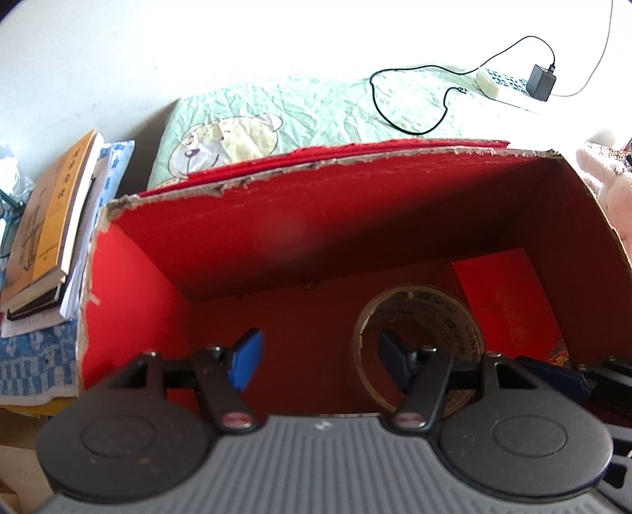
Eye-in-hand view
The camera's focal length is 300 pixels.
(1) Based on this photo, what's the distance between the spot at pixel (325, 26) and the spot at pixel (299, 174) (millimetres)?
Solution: Straight line: 427 mm.
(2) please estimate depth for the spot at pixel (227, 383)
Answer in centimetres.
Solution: About 7.7 cm from the camera.
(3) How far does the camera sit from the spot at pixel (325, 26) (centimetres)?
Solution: About 37.6 cm.
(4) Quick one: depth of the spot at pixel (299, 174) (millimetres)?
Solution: Estimated at 138 mm.
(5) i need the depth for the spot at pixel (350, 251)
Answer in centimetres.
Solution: The spot at pixel (350, 251) sits about 21.2 cm away.
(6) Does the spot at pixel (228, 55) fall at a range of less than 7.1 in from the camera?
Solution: No
